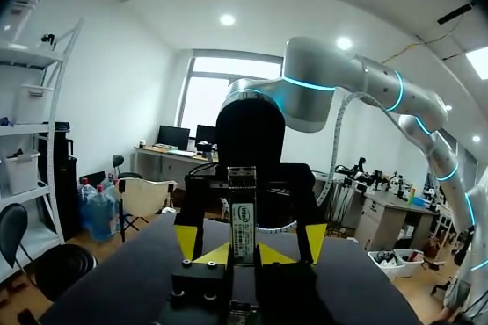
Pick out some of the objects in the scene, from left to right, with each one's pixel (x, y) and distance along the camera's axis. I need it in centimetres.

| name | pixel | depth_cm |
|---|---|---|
| beige chair | [137, 198] | 118.8 |
| wooden desk | [152, 150] | 235.7 |
| black computer monitor | [178, 137] | 293.9 |
| black computer monitor | [204, 133] | 273.7 |
| gray cabinet | [378, 228] | 141.0 |

